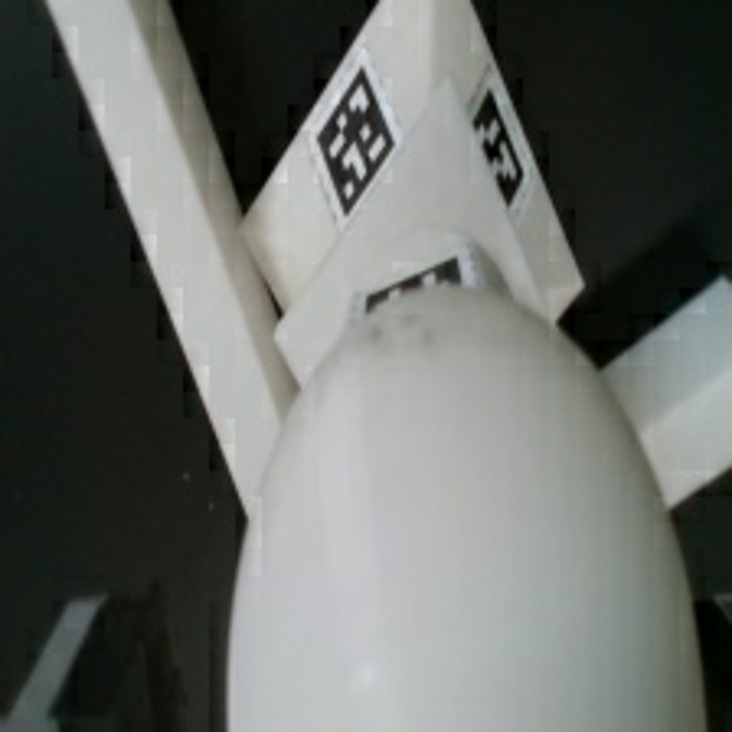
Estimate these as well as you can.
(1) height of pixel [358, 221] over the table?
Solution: 1.3 inches
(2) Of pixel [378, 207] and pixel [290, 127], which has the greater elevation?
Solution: pixel [378, 207]
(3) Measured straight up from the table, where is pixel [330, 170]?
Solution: 0.6 inches
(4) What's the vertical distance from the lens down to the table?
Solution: 7.2 inches
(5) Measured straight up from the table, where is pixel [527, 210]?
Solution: 0.6 inches
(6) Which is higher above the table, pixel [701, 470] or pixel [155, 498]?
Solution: pixel [701, 470]
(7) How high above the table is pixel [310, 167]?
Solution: 0.6 inches
